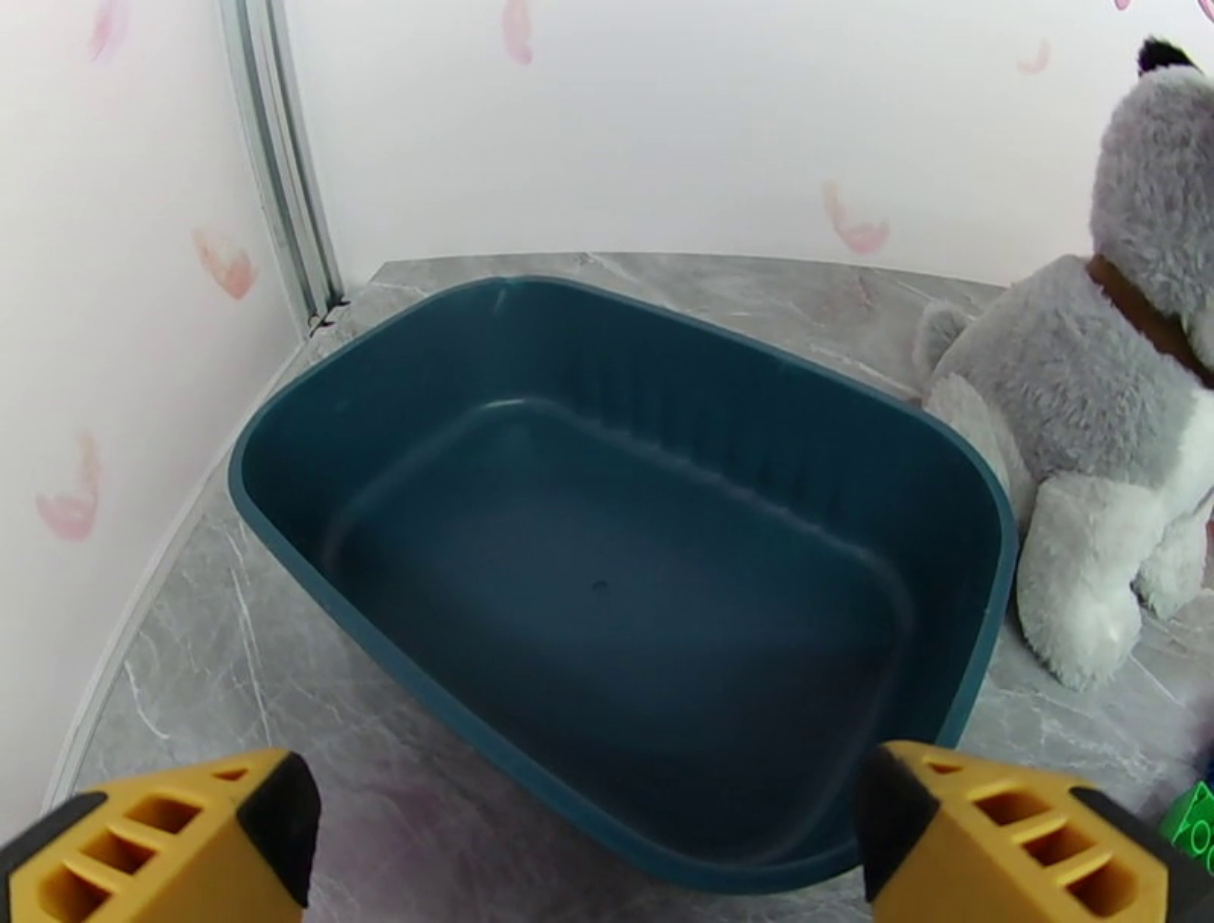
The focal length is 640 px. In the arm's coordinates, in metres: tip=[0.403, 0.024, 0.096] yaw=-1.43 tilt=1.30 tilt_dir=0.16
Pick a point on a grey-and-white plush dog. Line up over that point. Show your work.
Grey-and-white plush dog: at (1116, 381)
Going straight down, the gripper lands at: (608, 831)
Offset right in the picture ≈ 0.158 m
Offset up in the picture ≈ 0.087 m
Picture right, in the arm's axes = (cos(yaw), sin(yaw)) = (cos(-1.43), sin(-1.43)) = (0.140, -0.990)
Picture up, in the arm's axes = (-sin(yaw), cos(yaw)) = (0.990, 0.140)
Move = offset right × picture right + offset up × picture up = 0.158 × (0.140, -0.990) + 0.087 × (0.990, 0.140) = (0.108, -0.144) m
New position = tip + move = (0.403, 0.024) + (0.108, -0.144) = (0.511, -0.120) m
Distance to move = √(0.108² + (-0.144)²) = 0.180 m
Lined up already (within 0.02 m)? 0.180 ≥ 0.02, so no
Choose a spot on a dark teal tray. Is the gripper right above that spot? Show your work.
Dark teal tray: at (607, 592)
Going straight down, the gripper lands at: (608, 831)
Offset right in the picture ≈ 0.001 m
Offset up in the picture ≈ 0.104 m
Picture right, in the arm's axes = (cos(yaw), sin(yaw)) = (cos(-1.43), sin(-1.43)) = (0.140, -0.990)
Picture up, in the arm's axes = (-sin(yaw), cos(yaw)) = (0.990, 0.140)
Move = offset right × picture right + offset up × picture up = 0.001 × (0.140, -0.990) + 0.104 × (0.990, 0.140) = (0.103, 0.014) m
New position = tip + move = (0.403, 0.024) + (0.103, 0.014) = (0.506, 0.038) m
Distance to move = √(0.103² + 0.014²) = 0.104 m
Lined up (within 0.02 m)? 0.104 ≥ 0.02, so no
